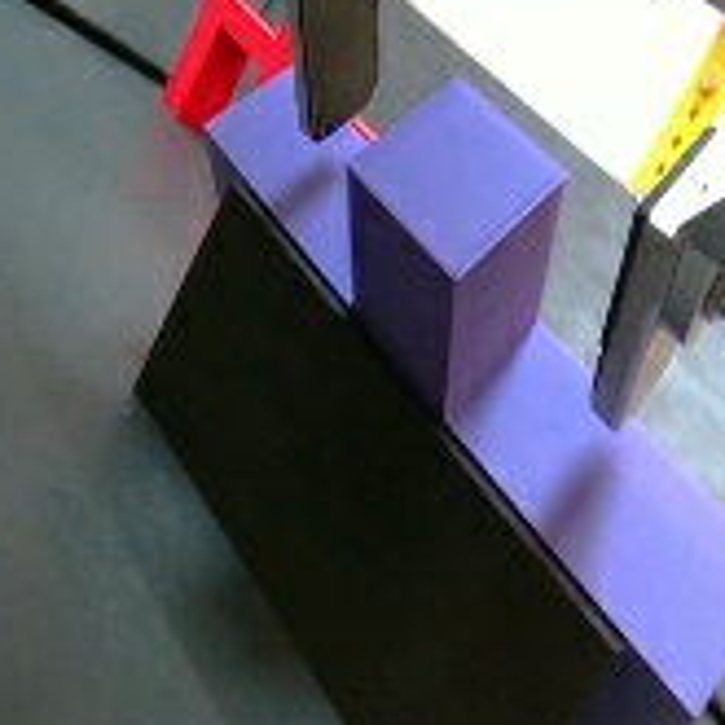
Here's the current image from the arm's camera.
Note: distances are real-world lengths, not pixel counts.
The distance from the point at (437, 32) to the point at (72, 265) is 42.4 centimeters.
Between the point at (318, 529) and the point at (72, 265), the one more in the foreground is the point at (318, 529).
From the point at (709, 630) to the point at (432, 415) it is 6.1 centimeters.
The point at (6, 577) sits 11.8 centimeters from the camera.
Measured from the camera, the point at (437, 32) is 56.4 centimeters away.
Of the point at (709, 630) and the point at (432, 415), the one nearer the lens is the point at (709, 630).
